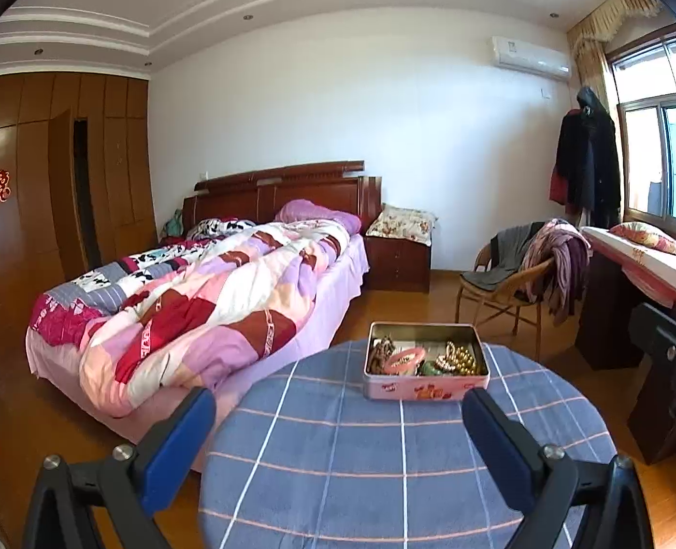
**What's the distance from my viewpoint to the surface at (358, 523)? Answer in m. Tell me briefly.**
0.23 meters from the camera.

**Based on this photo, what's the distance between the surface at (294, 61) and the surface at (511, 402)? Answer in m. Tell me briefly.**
Looks like 3.10 meters.

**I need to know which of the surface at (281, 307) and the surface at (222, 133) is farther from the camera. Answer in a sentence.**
The surface at (222, 133) lies farther out.

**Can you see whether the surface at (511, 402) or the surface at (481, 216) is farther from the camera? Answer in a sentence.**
That would be the surface at (481, 216).

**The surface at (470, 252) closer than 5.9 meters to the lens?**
Yep.

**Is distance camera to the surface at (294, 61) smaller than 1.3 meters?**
Nope.

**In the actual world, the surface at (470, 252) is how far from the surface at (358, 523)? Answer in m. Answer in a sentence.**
My estimate is 2.57 meters.

